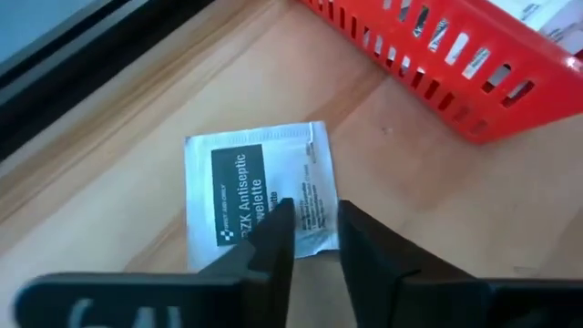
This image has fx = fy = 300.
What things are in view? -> Antiseptic towelette packet, red basket, wooden surface, black gripper
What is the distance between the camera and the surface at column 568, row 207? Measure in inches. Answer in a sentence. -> The range from the camera to the surface at column 568, row 207 is 4 inches.
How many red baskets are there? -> One
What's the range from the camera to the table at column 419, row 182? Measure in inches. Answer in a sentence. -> Seen from the camera, the table at column 419, row 182 lies at a depth of 4 inches.
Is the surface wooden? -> Yes, it looks like wood
